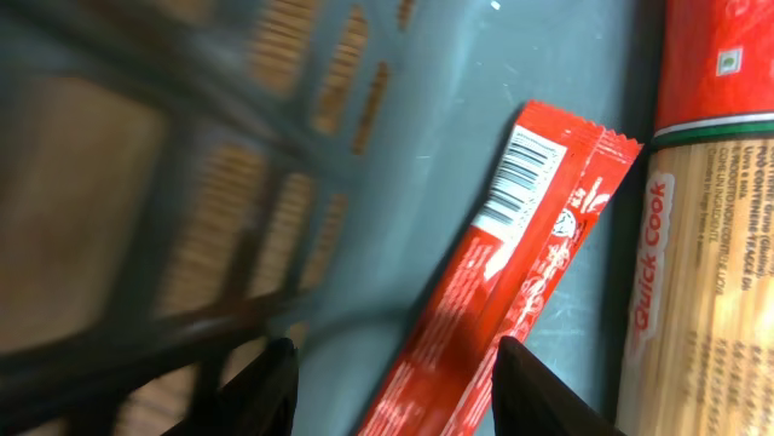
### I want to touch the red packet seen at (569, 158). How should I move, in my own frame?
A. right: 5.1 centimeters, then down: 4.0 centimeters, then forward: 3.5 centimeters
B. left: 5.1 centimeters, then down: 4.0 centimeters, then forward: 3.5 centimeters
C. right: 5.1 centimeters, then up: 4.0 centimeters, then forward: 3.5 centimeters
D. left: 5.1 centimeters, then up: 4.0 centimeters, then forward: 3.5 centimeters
C.

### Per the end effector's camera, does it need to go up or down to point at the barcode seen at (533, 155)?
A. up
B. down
A.

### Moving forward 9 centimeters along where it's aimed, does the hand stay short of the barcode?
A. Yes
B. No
B.

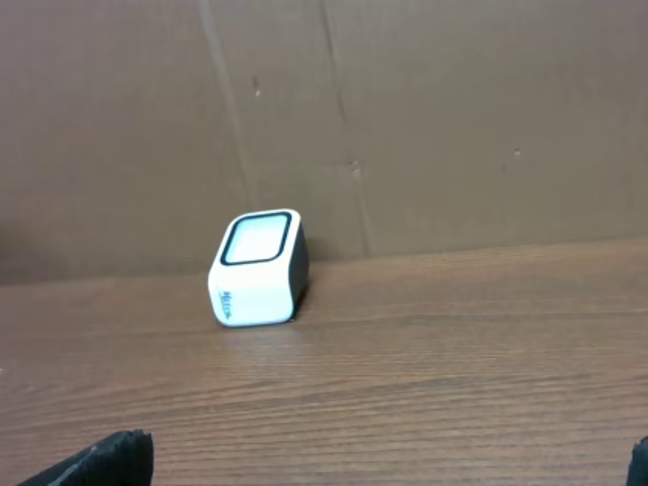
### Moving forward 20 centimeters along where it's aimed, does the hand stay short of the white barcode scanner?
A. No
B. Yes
B.

